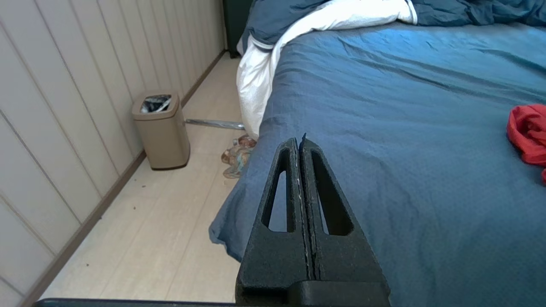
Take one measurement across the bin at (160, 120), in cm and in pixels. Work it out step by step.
True span ≈ 30.5 cm
Edges: (150, 91), (176, 168)
Span in the image = √((176 − 150)² + (168 − 91)²) = 81 px
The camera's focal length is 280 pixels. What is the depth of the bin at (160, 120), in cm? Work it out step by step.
Distance from the camera = focal length × true span / span in the image = 280 × 30.5 / 81 = 105.4 cm
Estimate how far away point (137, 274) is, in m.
0.739
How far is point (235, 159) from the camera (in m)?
1.078
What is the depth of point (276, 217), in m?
0.348
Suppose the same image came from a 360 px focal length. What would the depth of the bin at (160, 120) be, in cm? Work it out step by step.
Distance from the camera = focal length × true span / span in the image = 360 × 30.5 / 81 = 135.6 cm
